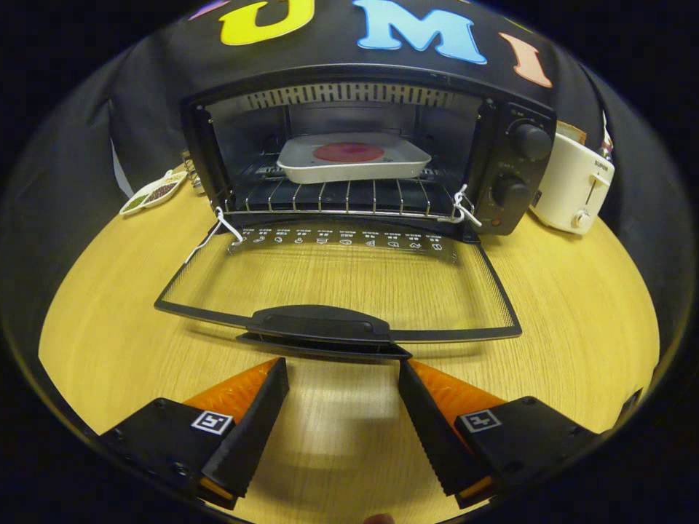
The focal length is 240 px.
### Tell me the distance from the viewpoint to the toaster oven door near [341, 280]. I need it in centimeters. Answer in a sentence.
It's roughly 19.8 cm from the lens.

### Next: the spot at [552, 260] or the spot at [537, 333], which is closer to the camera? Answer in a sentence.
The spot at [537, 333] is closer.

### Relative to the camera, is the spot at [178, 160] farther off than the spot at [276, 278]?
yes

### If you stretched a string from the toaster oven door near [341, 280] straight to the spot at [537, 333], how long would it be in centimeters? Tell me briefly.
About 18.6 cm, straight-line.

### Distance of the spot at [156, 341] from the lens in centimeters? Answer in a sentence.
Its depth is about 15.8 cm.

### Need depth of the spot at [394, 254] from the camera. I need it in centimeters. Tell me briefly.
Around 21.5 cm.

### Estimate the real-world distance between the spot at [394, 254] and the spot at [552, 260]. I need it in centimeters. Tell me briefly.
~20.4 cm

